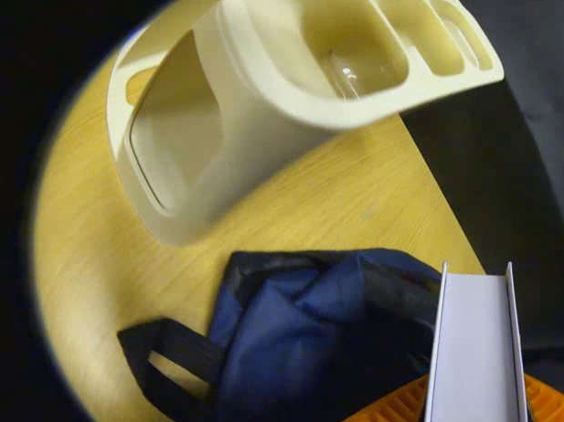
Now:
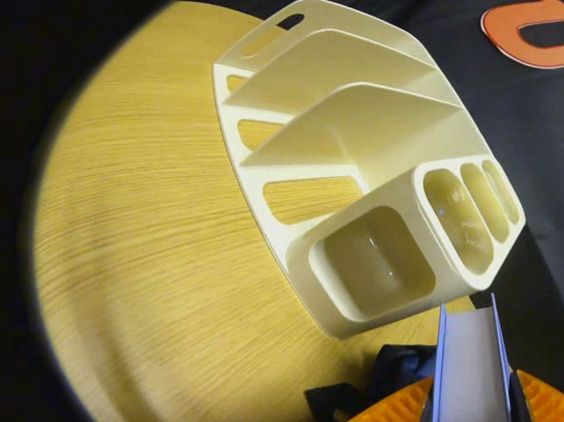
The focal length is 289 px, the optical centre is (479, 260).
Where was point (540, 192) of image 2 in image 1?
[536, 66]
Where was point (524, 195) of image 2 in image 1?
[515, 72]
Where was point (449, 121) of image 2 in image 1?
out of view
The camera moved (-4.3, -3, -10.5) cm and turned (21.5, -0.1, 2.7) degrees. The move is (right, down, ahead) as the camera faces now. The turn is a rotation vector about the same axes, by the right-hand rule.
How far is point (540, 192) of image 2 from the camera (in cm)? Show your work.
Match in image 1: (536, 66)
Lens distortion: too large to triangulate
Depth by eye ~ 52.7 cm
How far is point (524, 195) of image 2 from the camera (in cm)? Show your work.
Match in image 1: (515, 72)
Lens distortion: too large to triangulate
Depth by eye ~ 52.8 cm
